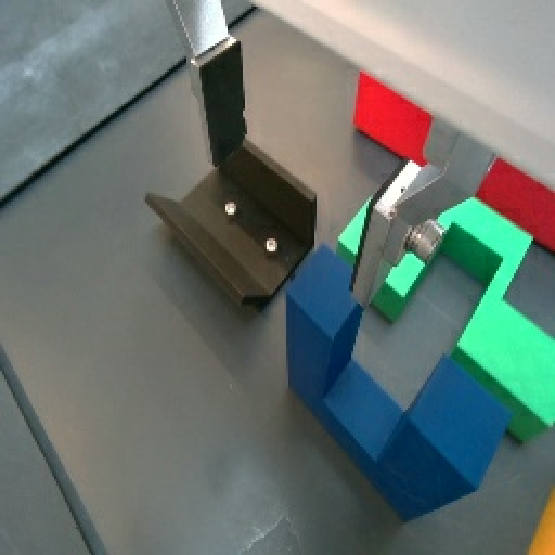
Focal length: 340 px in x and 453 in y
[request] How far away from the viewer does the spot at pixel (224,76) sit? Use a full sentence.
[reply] In camera coordinates, the spot at pixel (224,76) has a depth of 13.3 cm.
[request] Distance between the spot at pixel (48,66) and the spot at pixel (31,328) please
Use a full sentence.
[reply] The segment joining the spot at pixel (48,66) and the spot at pixel (31,328) has a length of 22.2 cm.
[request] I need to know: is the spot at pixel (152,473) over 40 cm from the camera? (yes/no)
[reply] no
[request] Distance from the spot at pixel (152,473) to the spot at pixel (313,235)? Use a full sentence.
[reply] The segment joining the spot at pixel (313,235) and the spot at pixel (152,473) has a length of 18.4 cm.
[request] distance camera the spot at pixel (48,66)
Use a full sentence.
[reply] Measured from the camera, the spot at pixel (48,66) is 36.2 cm away.
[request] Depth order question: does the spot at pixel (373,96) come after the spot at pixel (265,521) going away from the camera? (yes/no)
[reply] yes
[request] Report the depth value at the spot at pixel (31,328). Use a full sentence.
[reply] The spot at pixel (31,328) sits 28.4 cm from the camera.
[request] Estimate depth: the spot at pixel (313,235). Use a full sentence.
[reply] The distance between the lens and the spot at pixel (313,235) is 29.0 cm.
